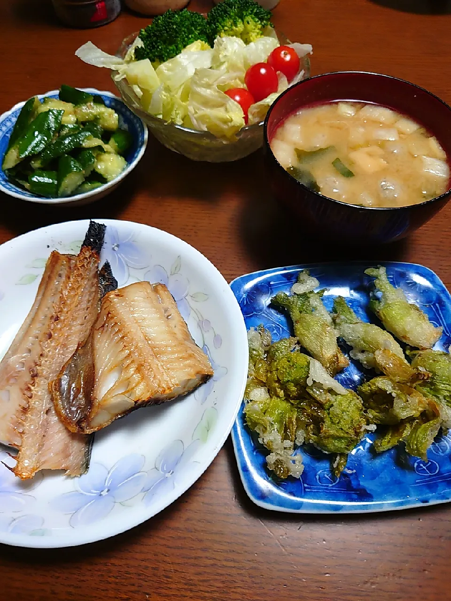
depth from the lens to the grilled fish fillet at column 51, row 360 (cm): 33.4
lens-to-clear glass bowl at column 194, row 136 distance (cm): 40.0
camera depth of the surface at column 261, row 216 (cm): 42.9
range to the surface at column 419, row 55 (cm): 55.8
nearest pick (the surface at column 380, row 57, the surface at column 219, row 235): surface at column 219, row 235
